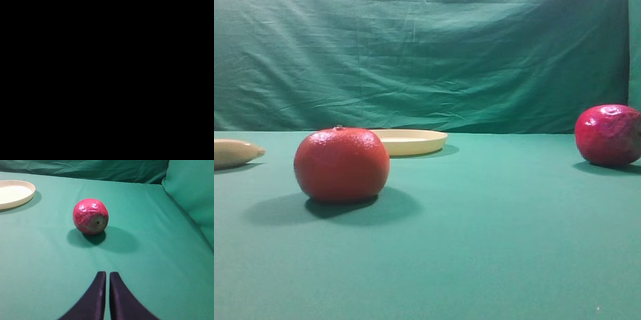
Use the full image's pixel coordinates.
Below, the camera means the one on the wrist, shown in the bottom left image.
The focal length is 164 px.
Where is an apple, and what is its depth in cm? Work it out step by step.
Pixel: (90, 215)
Edges: (90, 198), (90, 234)
Size in the image = 234 - 198 = 36 px
True size ≈ 7.3 cm
Depth = focal length * true size / size in the image = 164 * 7.3 / 36 = 33.3 cm
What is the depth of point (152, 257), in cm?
31.7
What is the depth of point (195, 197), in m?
0.400
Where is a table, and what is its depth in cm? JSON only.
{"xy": [140, 270], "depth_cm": 29.0}
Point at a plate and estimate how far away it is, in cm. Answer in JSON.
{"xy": [27, 191], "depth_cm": 49.6}
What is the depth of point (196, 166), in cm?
39.6
